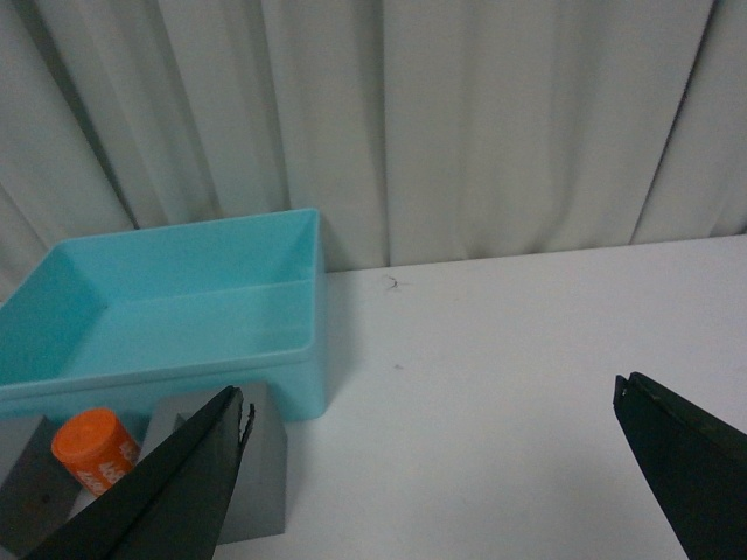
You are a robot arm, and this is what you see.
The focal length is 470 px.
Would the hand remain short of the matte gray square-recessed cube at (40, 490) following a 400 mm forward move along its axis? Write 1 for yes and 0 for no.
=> 0
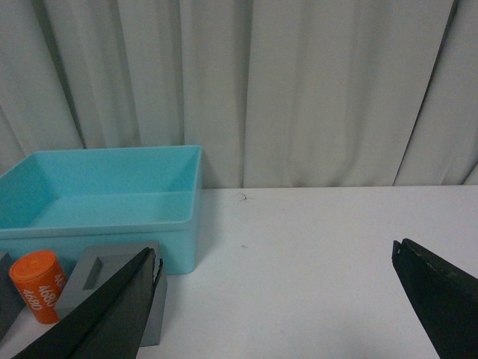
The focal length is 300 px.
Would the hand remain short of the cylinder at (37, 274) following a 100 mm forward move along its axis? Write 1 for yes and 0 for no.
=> 1
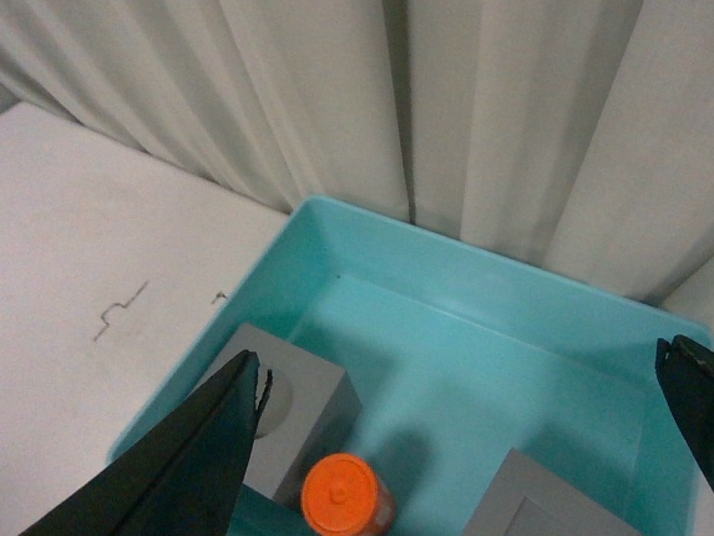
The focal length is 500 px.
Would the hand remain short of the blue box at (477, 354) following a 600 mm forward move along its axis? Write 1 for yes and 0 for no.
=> 0
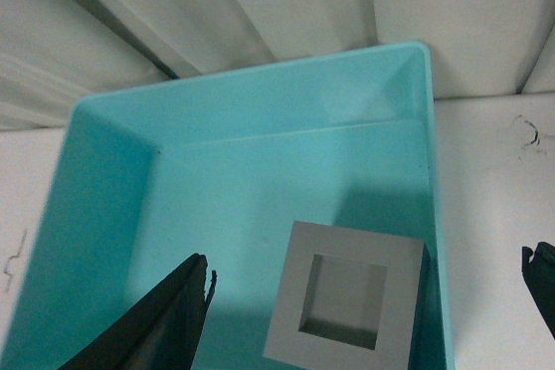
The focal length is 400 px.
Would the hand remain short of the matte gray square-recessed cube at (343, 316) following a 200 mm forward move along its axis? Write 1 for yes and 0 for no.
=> 0
